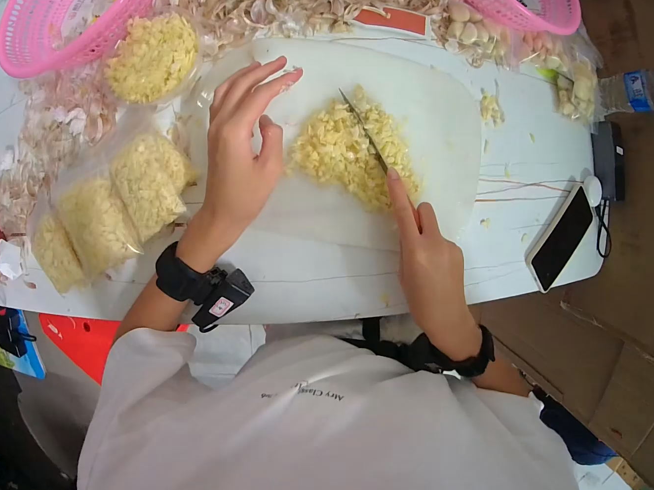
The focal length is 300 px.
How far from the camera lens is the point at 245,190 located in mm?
228

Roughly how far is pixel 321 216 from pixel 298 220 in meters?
0.02

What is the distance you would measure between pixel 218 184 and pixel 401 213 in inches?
6.18

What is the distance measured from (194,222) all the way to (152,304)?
97 millimetres

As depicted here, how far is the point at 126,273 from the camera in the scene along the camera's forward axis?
29.2 centimetres

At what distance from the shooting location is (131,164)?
0.23 m

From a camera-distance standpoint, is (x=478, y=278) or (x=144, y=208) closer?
(x=144, y=208)

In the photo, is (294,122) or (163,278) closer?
(163,278)

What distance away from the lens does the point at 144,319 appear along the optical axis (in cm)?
25.9

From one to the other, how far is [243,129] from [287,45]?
5.59 inches

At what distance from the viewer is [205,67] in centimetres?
26.3

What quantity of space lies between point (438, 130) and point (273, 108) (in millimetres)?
182

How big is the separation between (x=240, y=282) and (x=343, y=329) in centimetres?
17.0

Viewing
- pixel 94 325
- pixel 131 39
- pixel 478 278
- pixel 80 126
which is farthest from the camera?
pixel 94 325

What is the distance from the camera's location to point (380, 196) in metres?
0.30

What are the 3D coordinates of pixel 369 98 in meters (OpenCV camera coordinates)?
(0.047, -0.149, 0.282)

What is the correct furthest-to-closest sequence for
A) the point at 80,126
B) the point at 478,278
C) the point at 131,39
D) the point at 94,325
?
the point at 94,325, the point at 478,278, the point at 80,126, the point at 131,39

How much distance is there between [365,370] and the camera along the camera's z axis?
10.53 inches

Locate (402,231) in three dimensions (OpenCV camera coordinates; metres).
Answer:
(0.067, -0.012, 0.263)

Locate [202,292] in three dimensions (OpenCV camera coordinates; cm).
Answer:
(-12.1, 4.7, 27.5)

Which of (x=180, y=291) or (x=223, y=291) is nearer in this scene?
(x=180, y=291)

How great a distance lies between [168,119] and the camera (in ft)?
0.88

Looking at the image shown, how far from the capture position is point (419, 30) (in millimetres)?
269
